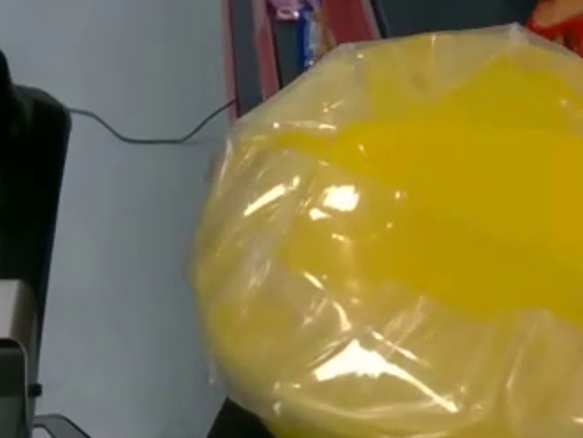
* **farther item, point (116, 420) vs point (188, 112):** Point (188, 112).
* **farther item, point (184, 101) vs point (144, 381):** Point (184, 101).
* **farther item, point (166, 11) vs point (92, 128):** Point (166, 11).
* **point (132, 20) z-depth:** 6.0 feet.
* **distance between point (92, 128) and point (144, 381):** 2.3 feet.
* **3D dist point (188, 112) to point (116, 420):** 2.6 feet.
